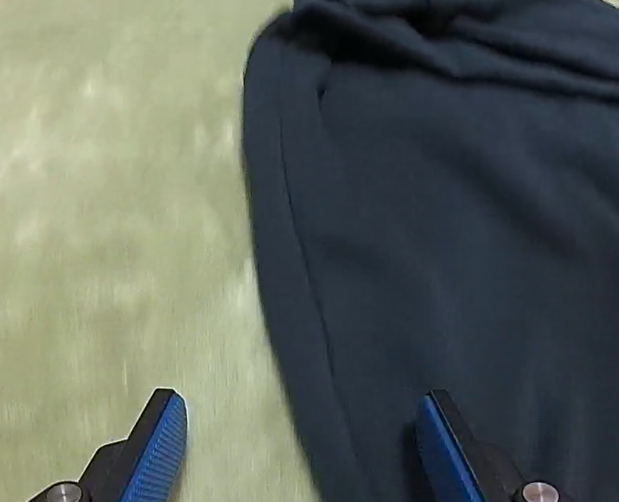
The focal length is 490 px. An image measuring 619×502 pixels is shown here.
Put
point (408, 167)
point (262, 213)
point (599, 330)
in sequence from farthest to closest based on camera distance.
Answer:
point (408, 167) > point (262, 213) > point (599, 330)

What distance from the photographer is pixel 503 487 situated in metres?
0.077

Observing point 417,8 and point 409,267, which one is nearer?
point 409,267

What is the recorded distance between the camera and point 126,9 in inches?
13.76

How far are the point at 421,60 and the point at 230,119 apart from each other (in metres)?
0.124

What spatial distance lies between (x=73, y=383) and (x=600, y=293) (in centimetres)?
18.0

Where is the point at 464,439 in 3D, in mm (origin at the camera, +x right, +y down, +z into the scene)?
(32, 39, 93)

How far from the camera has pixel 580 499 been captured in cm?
10.8

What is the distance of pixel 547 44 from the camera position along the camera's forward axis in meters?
0.312

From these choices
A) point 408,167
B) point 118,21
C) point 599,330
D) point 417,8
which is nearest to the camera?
point 599,330

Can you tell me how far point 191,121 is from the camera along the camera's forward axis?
23.3 centimetres

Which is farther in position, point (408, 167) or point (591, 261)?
point (408, 167)

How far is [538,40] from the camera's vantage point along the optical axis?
1.048ft

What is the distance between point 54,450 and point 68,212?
0.100m

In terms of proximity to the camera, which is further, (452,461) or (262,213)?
(262,213)

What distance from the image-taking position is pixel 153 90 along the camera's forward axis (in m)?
0.254

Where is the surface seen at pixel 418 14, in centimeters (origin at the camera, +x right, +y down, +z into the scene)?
(7.4, -16.2, 30.1)

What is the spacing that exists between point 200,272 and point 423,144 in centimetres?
11.2

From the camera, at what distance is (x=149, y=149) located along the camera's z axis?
0.215 m

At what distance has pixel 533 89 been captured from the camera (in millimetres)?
277

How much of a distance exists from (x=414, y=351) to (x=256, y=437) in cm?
5.2

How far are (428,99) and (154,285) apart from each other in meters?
0.166

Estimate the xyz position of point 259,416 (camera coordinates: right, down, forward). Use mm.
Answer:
(-14, 47, 134)
